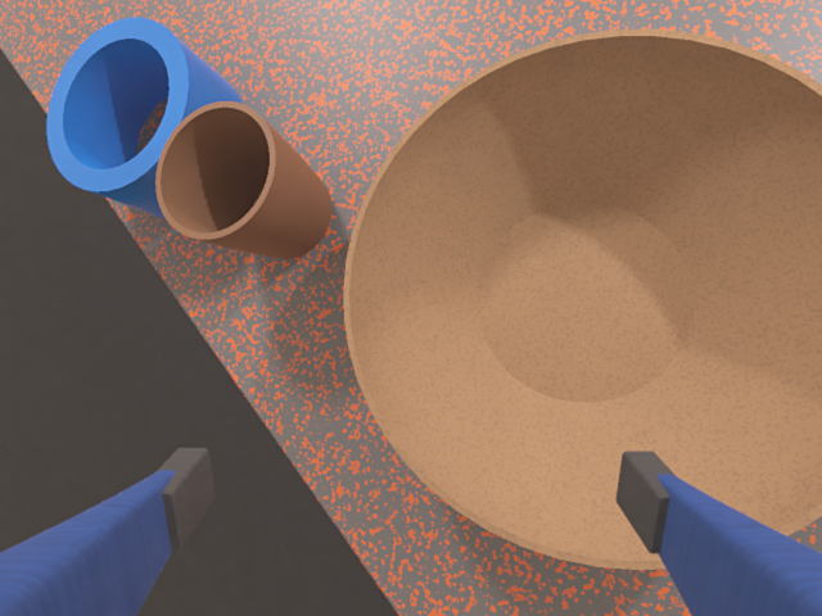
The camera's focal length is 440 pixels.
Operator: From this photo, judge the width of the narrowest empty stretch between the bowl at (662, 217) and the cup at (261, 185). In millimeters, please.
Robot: 39 mm
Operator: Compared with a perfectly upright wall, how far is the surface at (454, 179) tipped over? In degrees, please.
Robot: 45°
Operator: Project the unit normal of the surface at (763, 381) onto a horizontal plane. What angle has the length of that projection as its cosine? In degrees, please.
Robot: 50°
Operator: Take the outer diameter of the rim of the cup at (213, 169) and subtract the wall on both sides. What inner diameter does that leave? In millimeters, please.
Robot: 59 mm
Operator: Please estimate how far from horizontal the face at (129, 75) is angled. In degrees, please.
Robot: 90°
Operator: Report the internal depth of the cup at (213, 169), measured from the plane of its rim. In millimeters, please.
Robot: 61 mm
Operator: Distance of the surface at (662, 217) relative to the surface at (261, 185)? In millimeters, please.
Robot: 214 mm
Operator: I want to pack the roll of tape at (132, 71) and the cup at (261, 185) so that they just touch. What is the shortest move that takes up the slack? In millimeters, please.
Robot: 18 mm
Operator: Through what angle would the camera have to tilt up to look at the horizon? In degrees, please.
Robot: 73°
